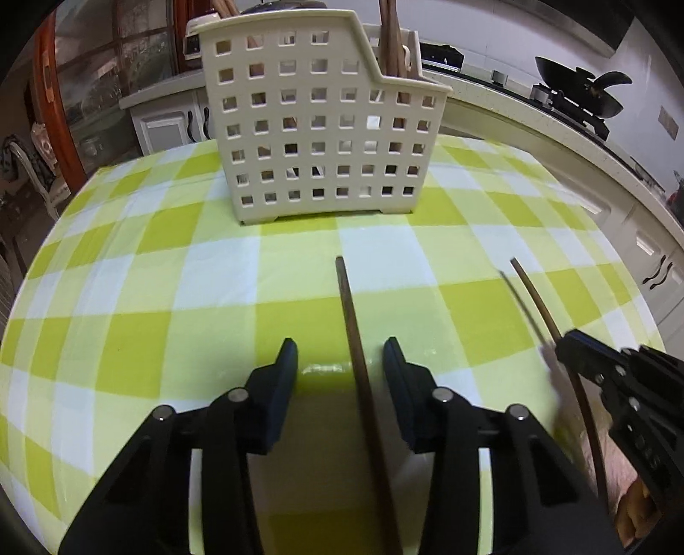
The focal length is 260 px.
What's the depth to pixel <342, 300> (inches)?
6.0
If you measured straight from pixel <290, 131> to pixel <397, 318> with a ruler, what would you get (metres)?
0.127
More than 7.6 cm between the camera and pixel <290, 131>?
yes
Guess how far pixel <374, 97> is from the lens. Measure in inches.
5.1
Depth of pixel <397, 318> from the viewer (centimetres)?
14.7
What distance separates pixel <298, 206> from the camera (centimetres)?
18.5
